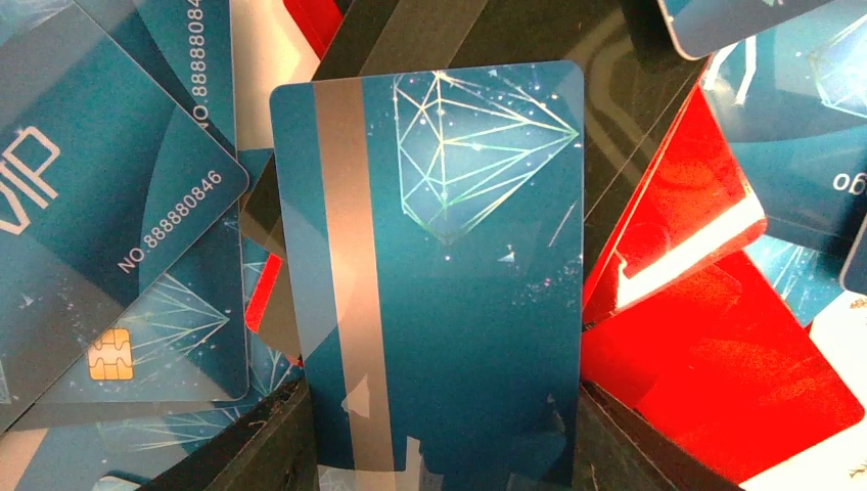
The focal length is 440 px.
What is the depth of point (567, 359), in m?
0.082
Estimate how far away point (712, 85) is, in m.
0.082
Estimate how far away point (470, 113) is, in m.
0.073
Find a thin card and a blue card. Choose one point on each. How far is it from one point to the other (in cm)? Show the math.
Thin card: at (103, 219), depth ~ 8.6 cm
Blue card: at (431, 158), depth ~ 7.5 cm
Difference in the image plane ~ 6.6 cm
Depth difference = 8.6 - 7.5 = 1.1 cm
Total distance = sqrt(difference in the image plane**2 + depth difference**2) = sqrt(6.6**2 + 1.1**2) = 6.7 cm
